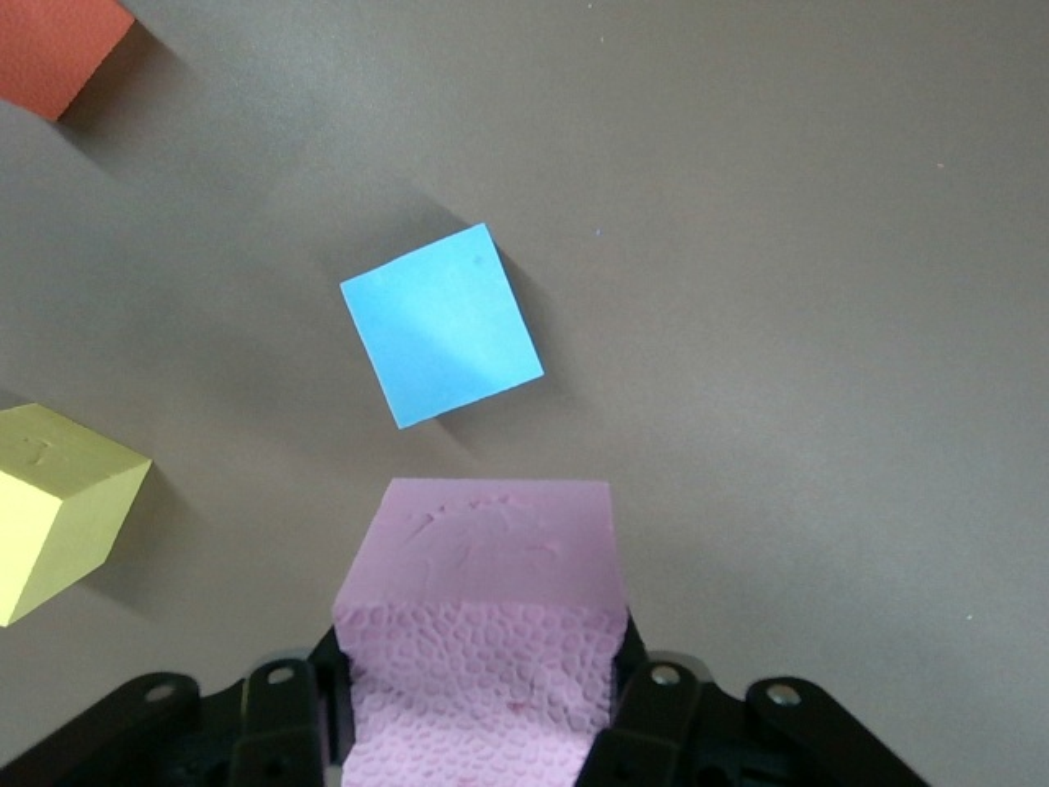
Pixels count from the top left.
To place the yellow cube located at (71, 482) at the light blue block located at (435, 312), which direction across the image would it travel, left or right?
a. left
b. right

b.

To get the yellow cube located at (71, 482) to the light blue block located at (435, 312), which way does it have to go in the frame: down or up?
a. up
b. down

a.

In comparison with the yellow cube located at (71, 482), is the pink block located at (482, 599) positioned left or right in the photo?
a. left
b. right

b.

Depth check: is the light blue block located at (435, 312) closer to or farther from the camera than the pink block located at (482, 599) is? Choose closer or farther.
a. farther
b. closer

a.

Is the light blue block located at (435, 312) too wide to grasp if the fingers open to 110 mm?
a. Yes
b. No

b.

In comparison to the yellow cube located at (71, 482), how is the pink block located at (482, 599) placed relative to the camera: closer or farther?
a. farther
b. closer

b.

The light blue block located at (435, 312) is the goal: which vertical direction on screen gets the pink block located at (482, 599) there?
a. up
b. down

a.

